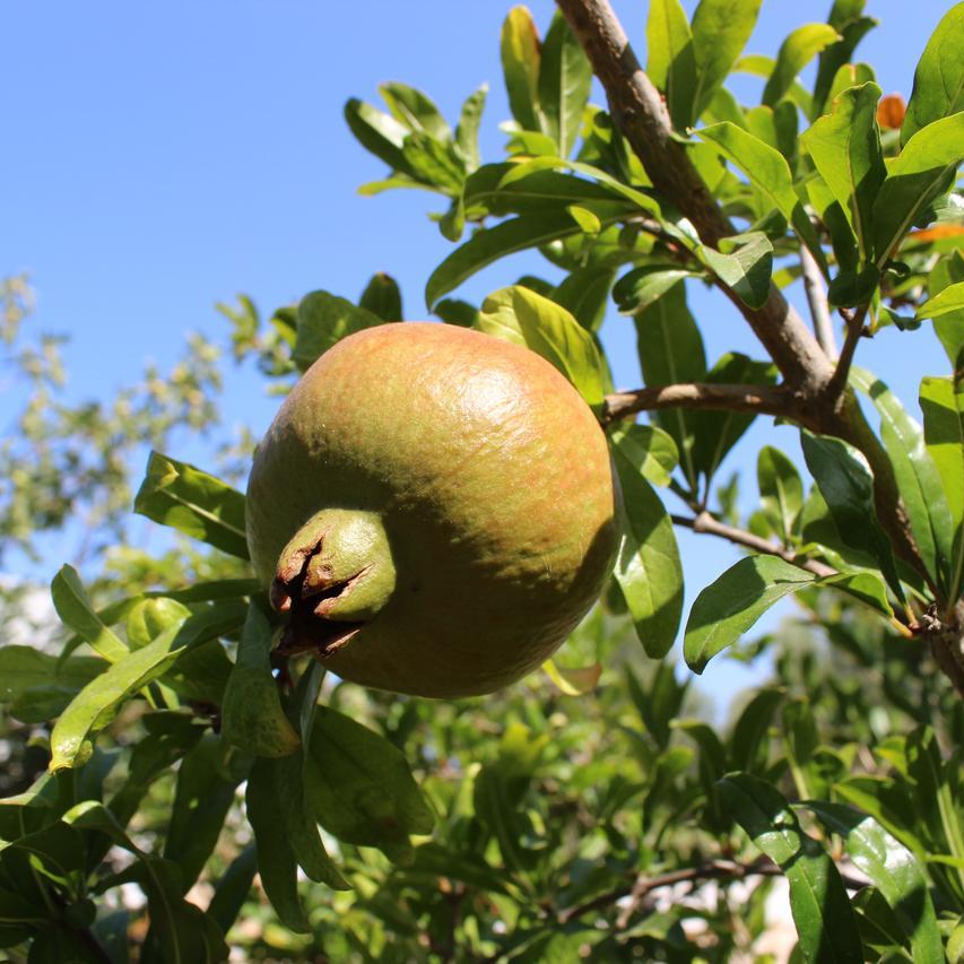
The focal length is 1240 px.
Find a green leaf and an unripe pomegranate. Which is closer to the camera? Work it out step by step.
Green leaf: at (913, 474), depth ≈ 30.5 cm
Unripe pomegranate: at (433, 511), depth ≈ 24.9 cm
Comparison: 24.9 < 30.5
Closer: unripe pomegranate
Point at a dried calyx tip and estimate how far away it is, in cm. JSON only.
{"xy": [331, 581], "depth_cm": 24.5}
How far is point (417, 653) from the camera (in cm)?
25.8
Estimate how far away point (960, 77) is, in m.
0.271
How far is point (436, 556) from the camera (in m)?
0.251
